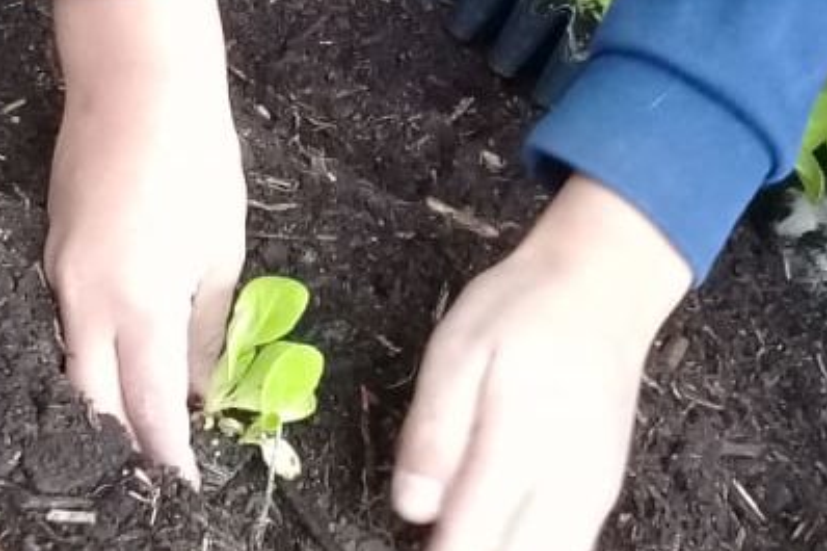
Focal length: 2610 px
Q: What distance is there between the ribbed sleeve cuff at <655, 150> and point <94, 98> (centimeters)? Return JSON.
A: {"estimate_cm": 24.9}
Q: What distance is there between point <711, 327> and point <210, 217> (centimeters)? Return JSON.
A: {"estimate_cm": 31.2}
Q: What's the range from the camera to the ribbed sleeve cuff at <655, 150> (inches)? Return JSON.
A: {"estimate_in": 45.3}
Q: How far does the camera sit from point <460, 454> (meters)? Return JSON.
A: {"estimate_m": 1.087}
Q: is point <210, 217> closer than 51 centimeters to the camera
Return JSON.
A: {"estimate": false}
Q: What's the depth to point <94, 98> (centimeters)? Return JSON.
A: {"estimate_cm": 115.5}
